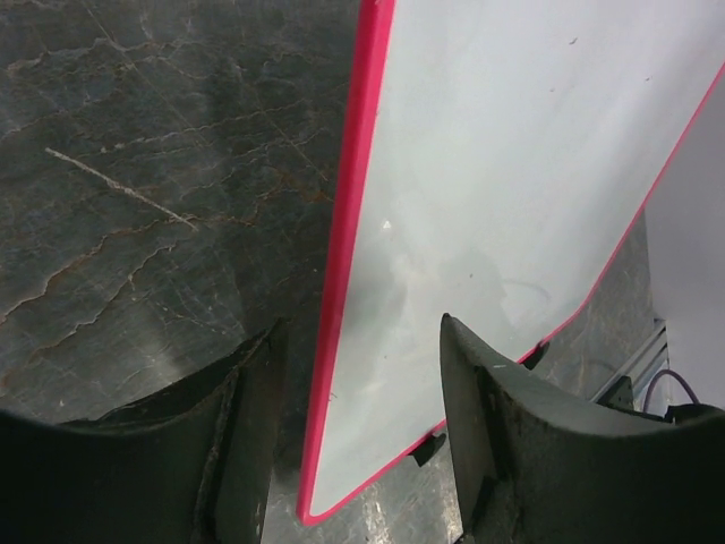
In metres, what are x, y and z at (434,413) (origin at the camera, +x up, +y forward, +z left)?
(-0.090, 0.284, -0.041)

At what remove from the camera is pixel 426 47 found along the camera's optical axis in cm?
10.8

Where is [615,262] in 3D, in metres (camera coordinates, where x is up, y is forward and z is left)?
(0.015, 0.611, -0.340)

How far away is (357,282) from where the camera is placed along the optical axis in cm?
14.4

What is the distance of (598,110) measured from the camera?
0.669 ft

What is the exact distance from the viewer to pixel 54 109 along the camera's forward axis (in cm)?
18.5

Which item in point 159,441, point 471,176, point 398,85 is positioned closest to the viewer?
point 159,441

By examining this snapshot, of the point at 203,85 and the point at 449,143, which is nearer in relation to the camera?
the point at 449,143

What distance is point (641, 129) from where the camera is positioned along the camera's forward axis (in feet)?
0.871

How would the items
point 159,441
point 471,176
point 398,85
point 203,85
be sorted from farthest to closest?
point 203,85 → point 471,176 → point 398,85 → point 159,441

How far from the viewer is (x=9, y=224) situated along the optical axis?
17.5cm

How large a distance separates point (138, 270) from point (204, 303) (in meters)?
0.035

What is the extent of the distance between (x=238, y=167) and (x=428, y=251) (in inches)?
5.07

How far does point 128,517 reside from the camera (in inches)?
2.14

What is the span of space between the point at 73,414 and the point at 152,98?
14.8 cm

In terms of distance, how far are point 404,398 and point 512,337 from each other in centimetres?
12.3

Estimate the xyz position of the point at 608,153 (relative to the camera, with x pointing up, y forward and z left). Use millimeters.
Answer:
(67, 246, -134)

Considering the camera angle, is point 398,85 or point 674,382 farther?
point 674,382

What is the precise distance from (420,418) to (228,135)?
197 mm

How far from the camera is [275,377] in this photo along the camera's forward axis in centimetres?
12.7

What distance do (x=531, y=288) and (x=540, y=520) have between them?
0.767ft

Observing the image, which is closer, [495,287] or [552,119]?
[552,119]

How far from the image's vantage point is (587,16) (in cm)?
15.3
